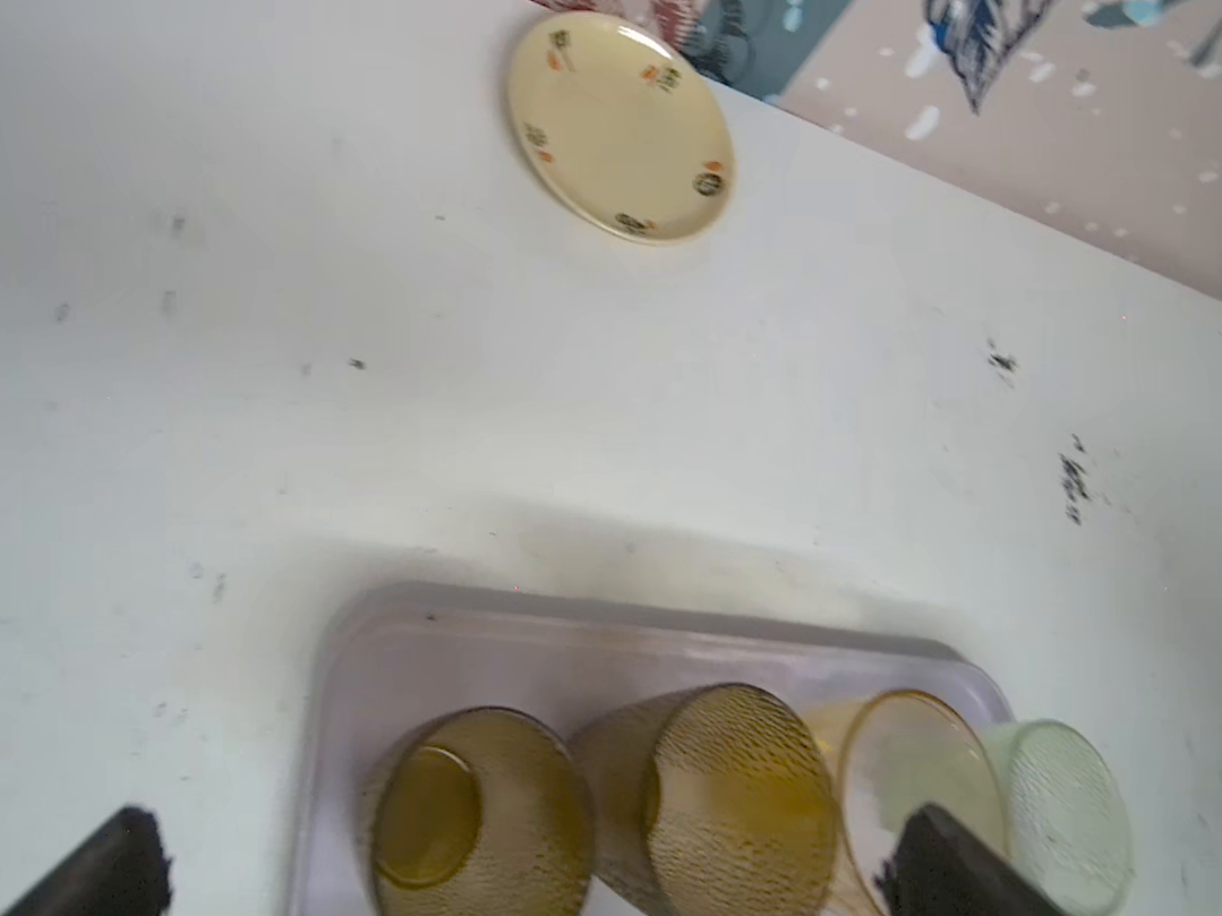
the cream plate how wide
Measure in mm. 150
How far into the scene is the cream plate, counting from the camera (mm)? 469
